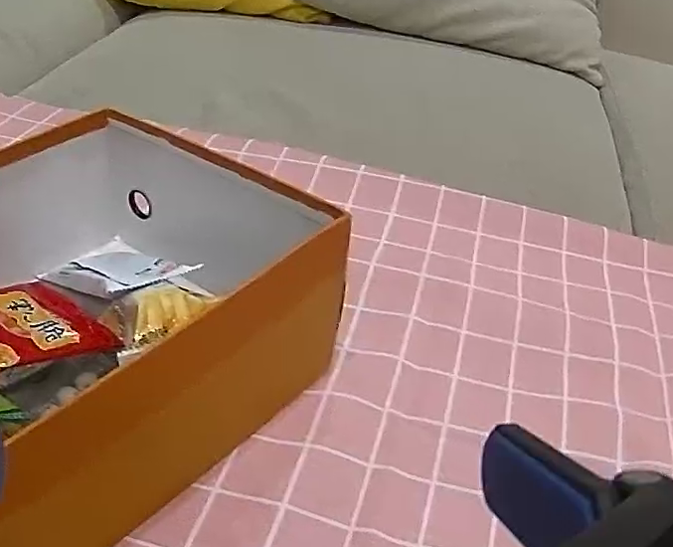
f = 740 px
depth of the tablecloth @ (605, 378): 49.3 cm
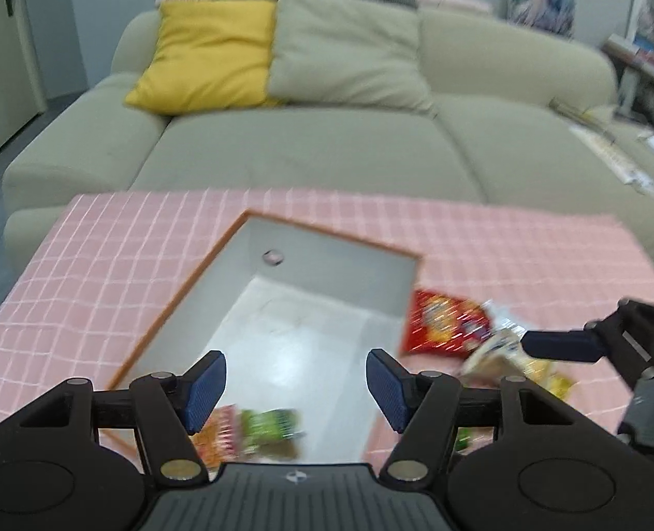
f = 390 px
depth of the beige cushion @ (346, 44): 89.3 cm
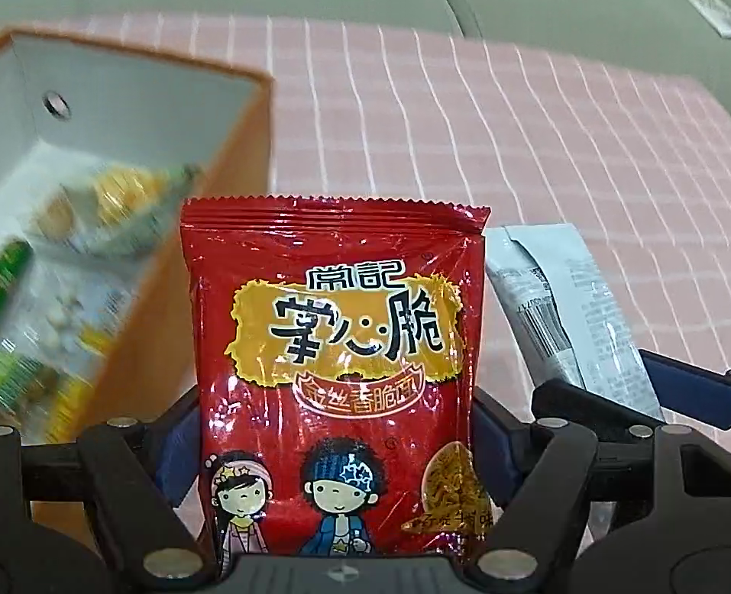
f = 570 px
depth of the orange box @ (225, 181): 27.6 cm
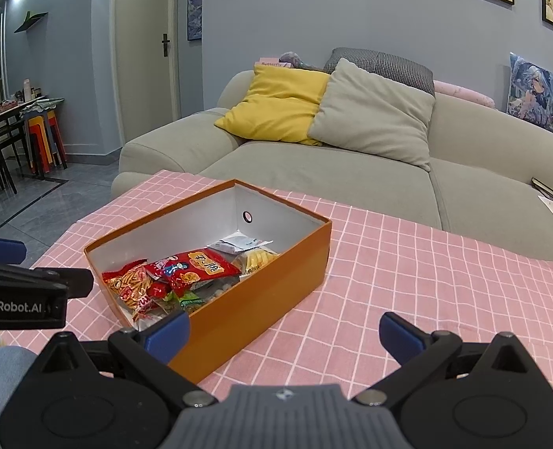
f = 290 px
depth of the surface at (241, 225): 56.5 cm
